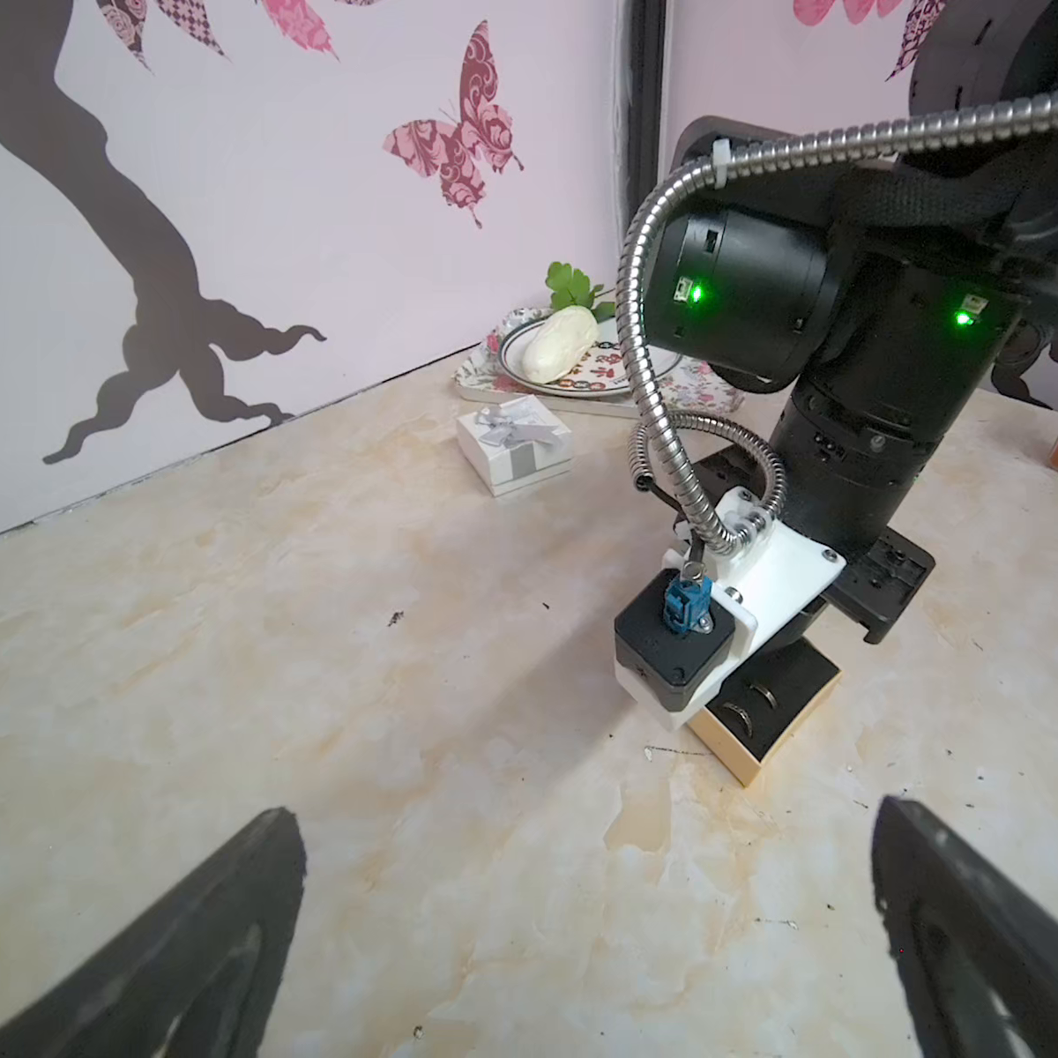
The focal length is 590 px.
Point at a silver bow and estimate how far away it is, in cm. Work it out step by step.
Pixel: (513, 433)
Opposite edges: (479, 425), (555, 430)
Apparent size = sqrt((555 - 479)^2 + (430 - 425)^2) = 76 px
Actual size: about 6.4 cm
Depth = focal length * actual size / apparent size = 590 * 6.4 / 76 = 49.7 cm
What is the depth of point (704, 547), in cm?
20.6
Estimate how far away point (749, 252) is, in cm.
19.1
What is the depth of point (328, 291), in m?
0.594
